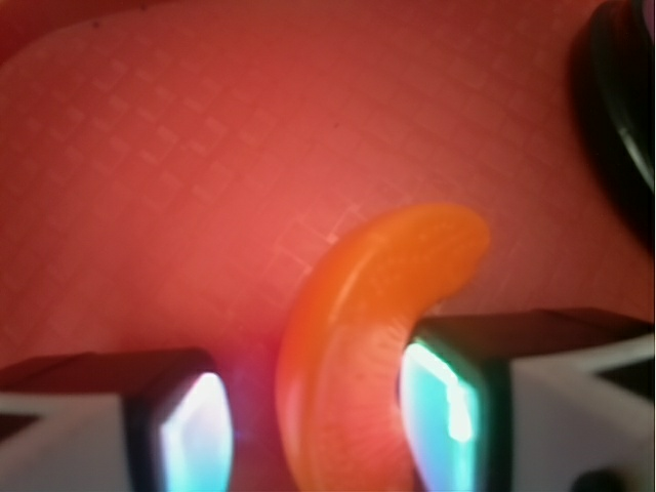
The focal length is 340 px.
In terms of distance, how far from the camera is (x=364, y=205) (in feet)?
0.288

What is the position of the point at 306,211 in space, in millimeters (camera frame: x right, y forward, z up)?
(-1, 87, 10)

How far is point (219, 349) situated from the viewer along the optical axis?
0.082m

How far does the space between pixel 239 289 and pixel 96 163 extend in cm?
5.3

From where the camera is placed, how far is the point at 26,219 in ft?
0.284

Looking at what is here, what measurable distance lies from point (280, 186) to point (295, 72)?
0.110 feet

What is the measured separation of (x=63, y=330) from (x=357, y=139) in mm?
92

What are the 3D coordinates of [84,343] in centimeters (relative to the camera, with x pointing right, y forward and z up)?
(-5.8, 8.2, -2.4)

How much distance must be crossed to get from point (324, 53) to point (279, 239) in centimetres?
5.5

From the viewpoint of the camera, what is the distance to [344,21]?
95mm

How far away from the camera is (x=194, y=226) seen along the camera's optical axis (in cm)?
8.7

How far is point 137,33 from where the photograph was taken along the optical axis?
9.5 centimetres

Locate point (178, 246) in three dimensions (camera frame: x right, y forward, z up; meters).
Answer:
(-0.034, 0.086, 0.001)

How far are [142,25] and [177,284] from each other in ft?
0.257

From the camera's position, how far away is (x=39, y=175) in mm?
88

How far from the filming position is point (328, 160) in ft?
0.294

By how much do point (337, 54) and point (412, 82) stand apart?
23 mm

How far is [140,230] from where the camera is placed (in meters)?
0.086
